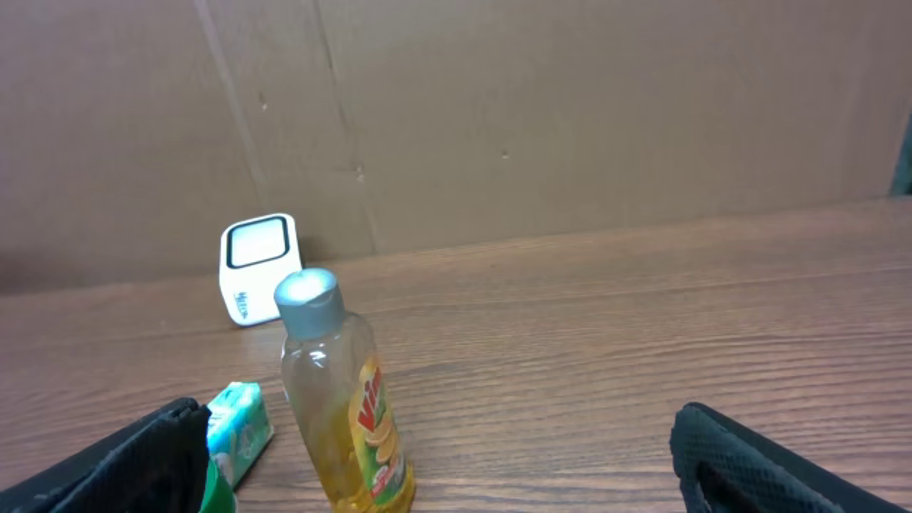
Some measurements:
> The teal packet at pixel (238, 433) sits toward which compass direction, east or west, if this photo was taken with the camera level and looking south?
east
> From the camera's view, which way, left or right, would the gripper need to slide to meet the yellow bottle at pixel (331, 368)?
left
